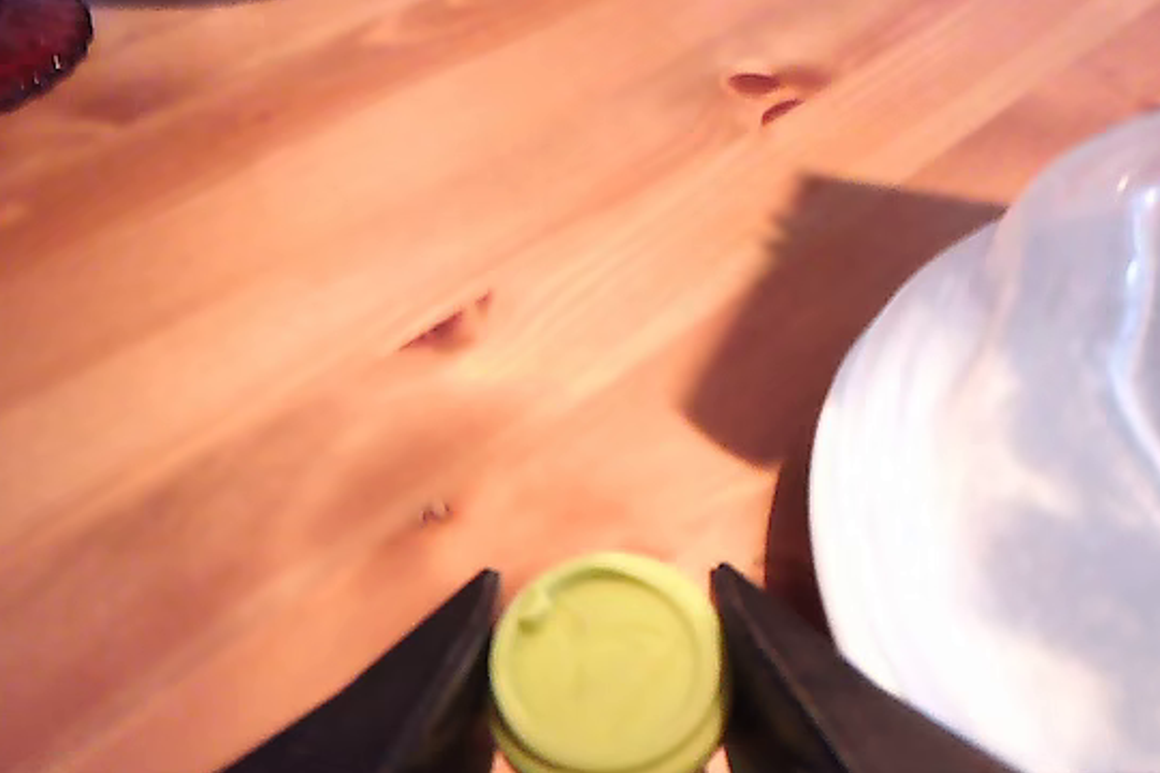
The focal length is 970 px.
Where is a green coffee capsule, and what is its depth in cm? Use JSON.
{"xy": [611, 679], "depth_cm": 10.9}
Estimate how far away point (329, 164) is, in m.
0.304
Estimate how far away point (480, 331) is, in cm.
25.7
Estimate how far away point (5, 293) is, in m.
0.270
